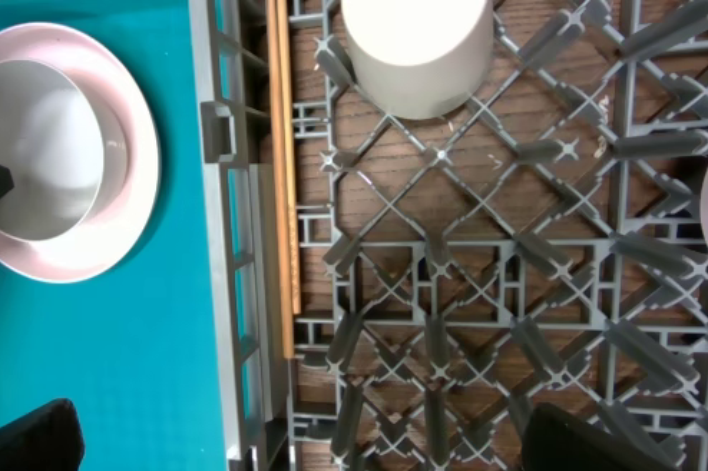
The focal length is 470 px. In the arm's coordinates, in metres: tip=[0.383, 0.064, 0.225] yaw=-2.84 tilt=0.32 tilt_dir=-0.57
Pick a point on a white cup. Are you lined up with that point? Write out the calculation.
White cup: at (420, 40)
Going straight down, the gripper lands at: (371, 250)
Error right in the picture ≈ 0.024 m
Error up in the picture ≈ 0.103 m
Picture right, in the arm's axes = (cos(yaw), sin(yaw)) = (cos(-2.84), sin(-2.84)) = (-0.955, -0.297)
Picture up, in the arm's axes = (-sin(yaw), cos(yaw)) = (0.297, -0.955)
Move = error right * picture right + error up * picture up = 0.024 * (-0.955, -0.297) + 0.103 * (0.297, -0.955) = (0.008, -0.105) m
Goal = tip + move = (0.383, 0.064) + (0.008, -0.105) = (0.391, -0.041) m
Distance to move = sqrt(0.008^2 + (-0.105)^2) = 0.105 m
Lined up (within 0.02 m)? 0.105 >= 0.02, so no
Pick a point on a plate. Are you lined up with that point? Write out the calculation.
Plate: at (69, 258)
Going straight down, the gripper lands at: (371, 250)
Error right in the picture ≈ -0.232 m
Error up in the picture ≈ -0.017 m
Picture right, in the arm's axes = (cos(yaw), sin(yaw)) = (cos(-2.84), sin(-2.84)) = (-0.955, -0.297)
Picture up, in the arm's axes = (-sin(yaw), cos(yaw)) = (0.297, -0.955)
Move = error right * picture right + error up * picture up = -0.232 * (-0.955, -0.297) + (-0.017) * (0.297, -0.955) = (0.217, 0.085) m
Goal = tip + move = (0.383, 0.064) + (0.217, 0.085) = (0.600, 0.149) m
Distance to move = sqrt(0.217^2 + 0.085^2) = 0.233 m
Lined up (within 0.02 m)? 0.233 >= 0.02, so no
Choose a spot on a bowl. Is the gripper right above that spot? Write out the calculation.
Bowl: at (35, 122)
Going straight down, the gripper lands at: (371, 250)
Error right in the picture ≈ -0.255 m
Error up in the picture ≈ 0.087 m
Picture right, in the arm's axes = (cos(yaw), sin(yaw)) = (cos(-2.84), sin(-2.84)) = (-0.955, -0.297)
Picture up, in the arm's axes = (-sin(yaw), cos(yaw)) = (0.297, -0.955)
Move = error right * picture right + error up * picture up = -0.255 * (-0.955, -0.297) + 0.087 * (0.297, -0.955) = (0.269, -0.007) m
Goal = tip + move = (0.383, 0.064) + (0.269, -0.007) = (0.652, 0.057) m
Distance to move = sqrt(0.269^2 + (-0.007)^2) = 0.269 m
Lined up (within 0.02 m)? 0.269 >= 0.02, so no
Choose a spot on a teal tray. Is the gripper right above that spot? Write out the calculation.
Teal tray: at (101, 342)
Going straight down, the gripper lands at: (371, 250)
Error right in the picture ≈ -0.217 m
Error up in the picture ≈ -0.088 m
Picture right, in the arm's axes = (cos(yaw), sin(yaw)) = (cos(-2.84), sin(-2.84)) = (-0.955, -0.297)
Picture up, in the arm's axes = (-sin(yaw), cos(yaw)) = (0.297, -0.955)
Move = error right * picture right + error up * picture up = -0.217 * (-0.955, -0.297) + (-0.088) * (0.297, -0.955) = (0.181, 0.148) m
Goal = tip + move = (0.383, 0.064) + (0.181, 0.148) = (0.564, 0.212) m
Distance to move = sqrt(0.181^2 + 0.148^2) = 0.234 m
Lined up (within 0.02 m)? 0.234 >= 0.02, so no
